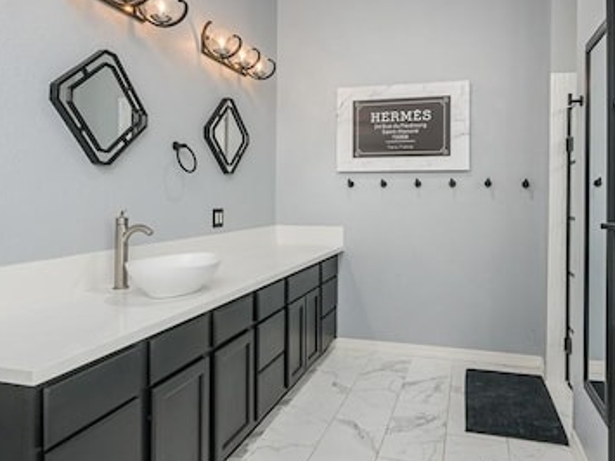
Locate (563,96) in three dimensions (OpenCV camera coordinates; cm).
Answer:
(169, -88, 279)

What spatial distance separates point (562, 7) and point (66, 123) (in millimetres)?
2969

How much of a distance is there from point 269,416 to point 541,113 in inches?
105

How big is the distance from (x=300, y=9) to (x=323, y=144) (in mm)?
1125

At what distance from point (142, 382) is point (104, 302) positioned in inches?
17.8

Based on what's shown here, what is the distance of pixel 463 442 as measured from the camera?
2.33m

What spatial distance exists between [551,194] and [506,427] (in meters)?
1.46

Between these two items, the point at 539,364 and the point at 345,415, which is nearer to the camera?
the point at 345,415

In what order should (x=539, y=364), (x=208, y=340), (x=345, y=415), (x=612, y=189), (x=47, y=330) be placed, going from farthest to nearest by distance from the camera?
(x=539, y=364) → (x=345, y=415) → (x=208, y=340) → (x=47, y=330) → (x=612, y=189)

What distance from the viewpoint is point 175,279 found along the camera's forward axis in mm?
1874

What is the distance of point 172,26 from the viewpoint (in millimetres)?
2471

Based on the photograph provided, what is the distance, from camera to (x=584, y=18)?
6.54ft

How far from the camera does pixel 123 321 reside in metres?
1.59

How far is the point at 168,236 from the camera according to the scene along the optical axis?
2556 mm

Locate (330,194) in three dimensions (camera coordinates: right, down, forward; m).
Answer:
(0.20, -0.29, 3.67)

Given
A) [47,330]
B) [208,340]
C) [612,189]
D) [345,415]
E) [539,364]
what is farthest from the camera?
[539,364]

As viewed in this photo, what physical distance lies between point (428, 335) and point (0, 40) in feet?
10.1

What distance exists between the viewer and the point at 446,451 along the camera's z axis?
2.26 meters

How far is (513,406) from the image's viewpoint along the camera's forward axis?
2.67 metres

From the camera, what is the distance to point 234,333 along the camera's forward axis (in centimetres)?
213

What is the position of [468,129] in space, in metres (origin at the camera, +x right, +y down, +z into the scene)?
(1.20, -0.75, 3.23)

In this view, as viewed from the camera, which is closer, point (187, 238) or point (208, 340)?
point (208, 340)

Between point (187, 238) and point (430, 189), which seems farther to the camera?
point (430, 189)
